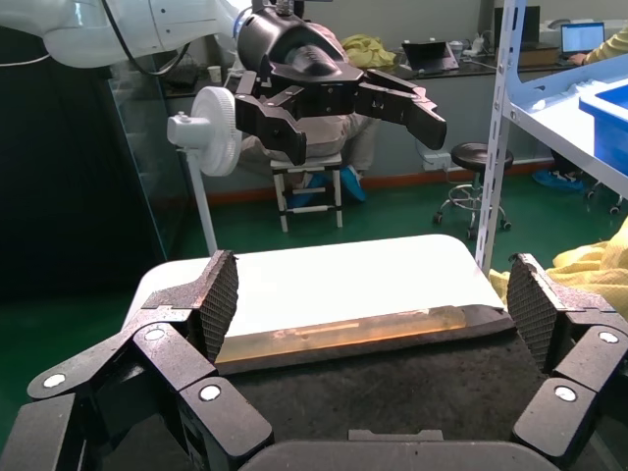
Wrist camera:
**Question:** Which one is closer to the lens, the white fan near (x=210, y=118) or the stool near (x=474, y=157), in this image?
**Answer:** the white fan

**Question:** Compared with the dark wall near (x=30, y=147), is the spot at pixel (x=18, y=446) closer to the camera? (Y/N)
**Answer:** Y

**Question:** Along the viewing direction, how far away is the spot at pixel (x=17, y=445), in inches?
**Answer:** 3.0 in

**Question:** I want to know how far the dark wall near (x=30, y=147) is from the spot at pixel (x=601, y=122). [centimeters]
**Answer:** 184.6 cm

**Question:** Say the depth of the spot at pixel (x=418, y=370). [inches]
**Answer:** 20.3 in

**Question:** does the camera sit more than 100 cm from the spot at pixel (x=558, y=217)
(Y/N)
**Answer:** Y

